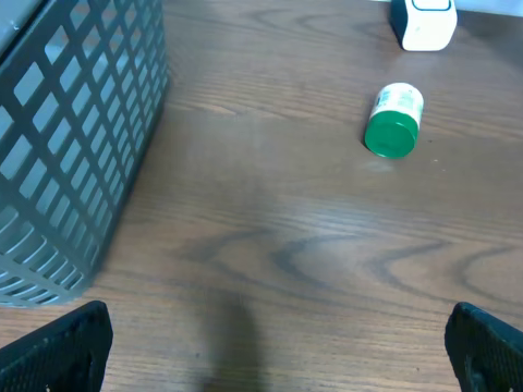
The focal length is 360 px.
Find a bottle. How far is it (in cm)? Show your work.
Location: (396, 115)
Endpoints: (385, 156), (406, 83)
Apparent size = sqrt((406 - 385)**2 + (156 - 83)**2) = 76 px
Real size ~ 10.2 cm
Distance from the camera = focal length * real size / apparent size = 360 * 10.2 / 76 = 48.3 cm
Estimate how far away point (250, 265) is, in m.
0.40
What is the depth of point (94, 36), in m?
0.27
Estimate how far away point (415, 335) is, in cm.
37.7
